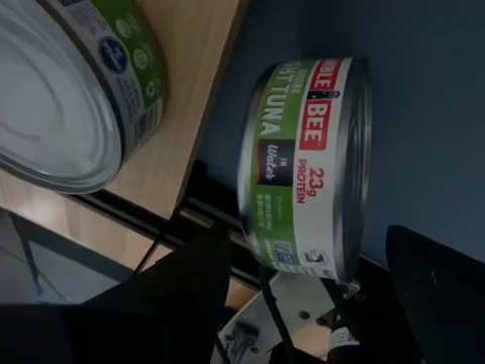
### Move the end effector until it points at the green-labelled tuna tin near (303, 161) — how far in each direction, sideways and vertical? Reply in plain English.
Approximately 0.2 inches left and 1.1 inches up.

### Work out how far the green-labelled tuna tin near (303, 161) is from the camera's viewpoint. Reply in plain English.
I'd say 3.8 inches.

